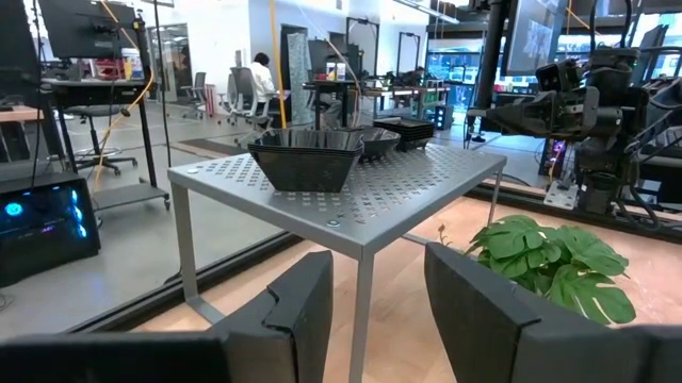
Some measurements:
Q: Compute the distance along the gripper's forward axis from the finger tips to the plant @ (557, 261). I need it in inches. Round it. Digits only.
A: 5
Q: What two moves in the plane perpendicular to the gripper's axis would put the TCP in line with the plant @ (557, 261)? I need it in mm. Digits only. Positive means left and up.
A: -152, -80
